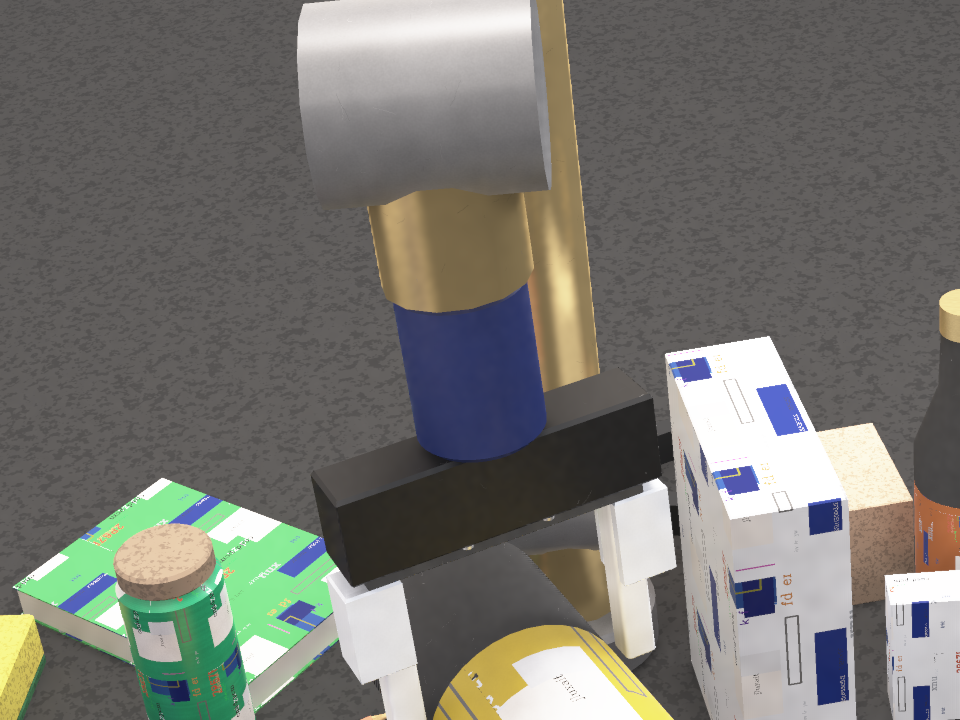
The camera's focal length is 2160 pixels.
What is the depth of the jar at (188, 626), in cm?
119.1
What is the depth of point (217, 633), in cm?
121.7
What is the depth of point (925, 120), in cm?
188.3
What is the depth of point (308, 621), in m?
1.34
